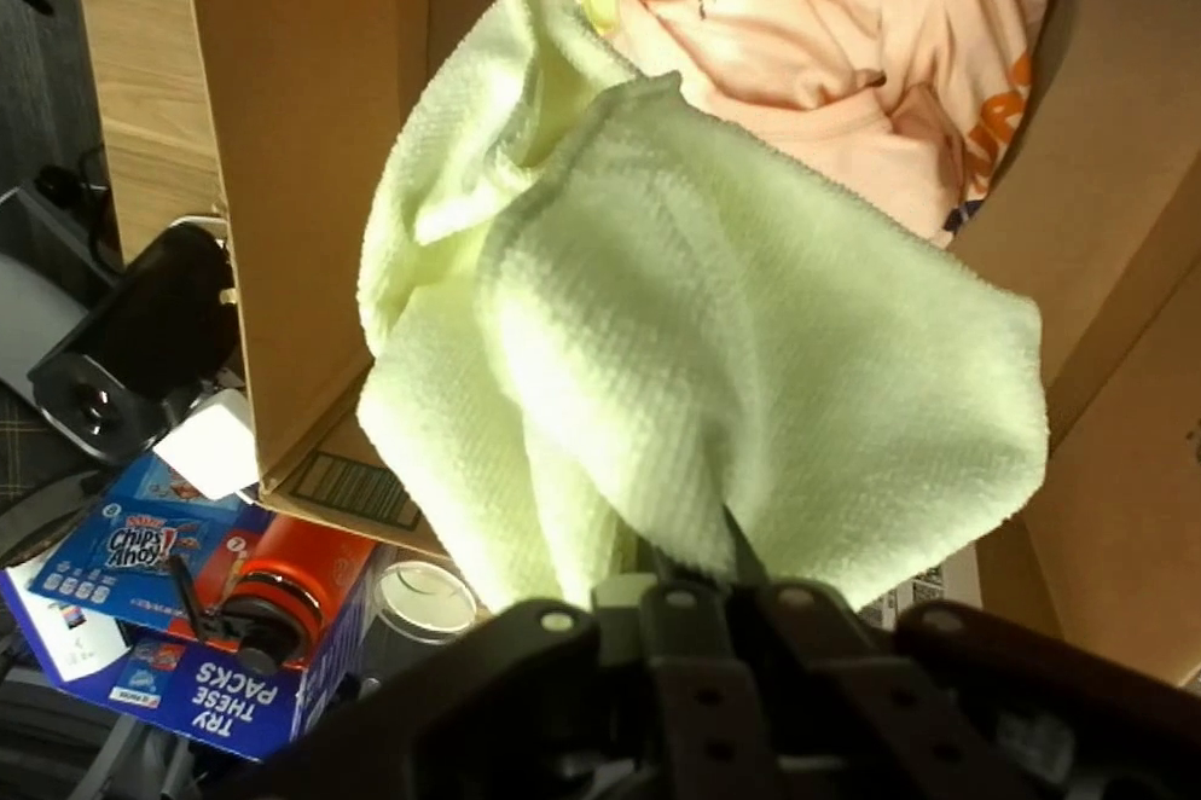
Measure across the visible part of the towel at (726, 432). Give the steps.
Real size ≈ 14.1 cm
Edge pixels: (373, 199), (927, 565)
Size in the image = √((927 − 373)² + (565 − 199)²) = 664 px
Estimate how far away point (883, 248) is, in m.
0.17
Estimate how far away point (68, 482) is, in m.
1.26
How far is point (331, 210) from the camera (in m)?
0.47
